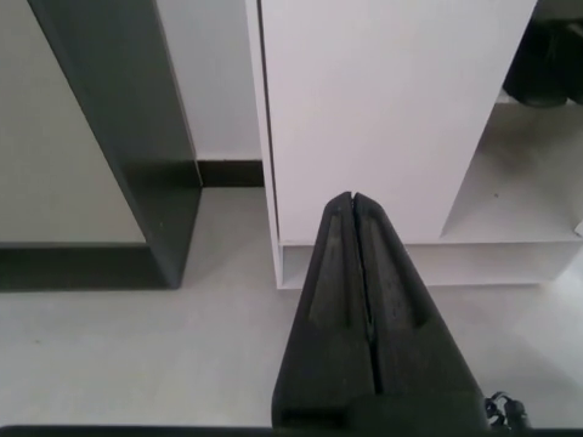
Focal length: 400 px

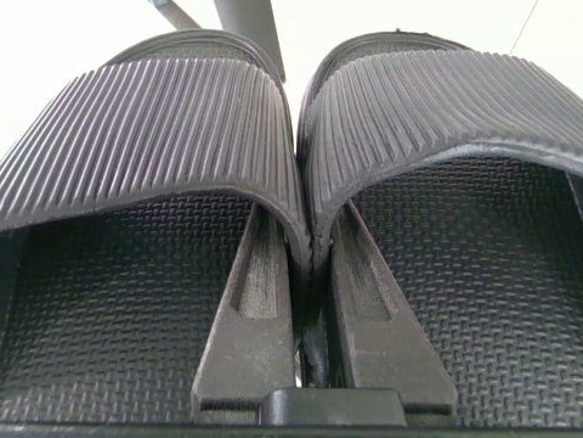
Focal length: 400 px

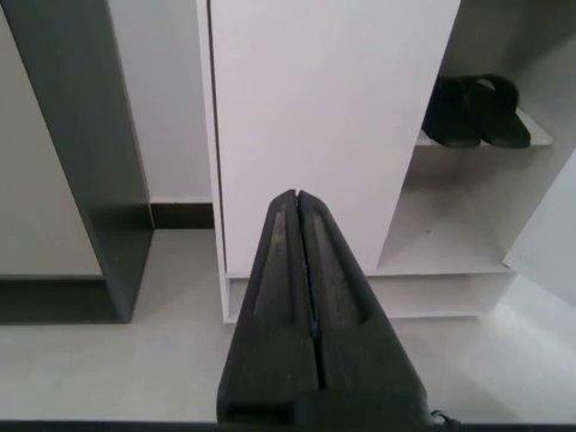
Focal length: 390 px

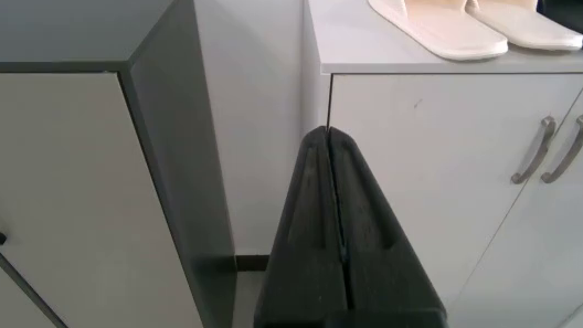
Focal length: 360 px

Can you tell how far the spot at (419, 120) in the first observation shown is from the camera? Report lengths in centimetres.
About 29.4 cm
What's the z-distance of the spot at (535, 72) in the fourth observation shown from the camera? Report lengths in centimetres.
About 24.6 cm
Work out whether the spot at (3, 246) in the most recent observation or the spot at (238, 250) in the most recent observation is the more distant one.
The spot at (238, 250) in the most recent observation
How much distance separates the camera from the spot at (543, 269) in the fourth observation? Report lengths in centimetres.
About 40.8 cm
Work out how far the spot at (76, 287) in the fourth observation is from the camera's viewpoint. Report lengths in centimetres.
About 37.3 cm
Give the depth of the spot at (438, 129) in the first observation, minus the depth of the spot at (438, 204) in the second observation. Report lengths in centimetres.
17.4 cm
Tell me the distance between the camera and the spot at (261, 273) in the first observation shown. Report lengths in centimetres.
About 49.8 cm
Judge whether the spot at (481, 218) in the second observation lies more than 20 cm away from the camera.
No
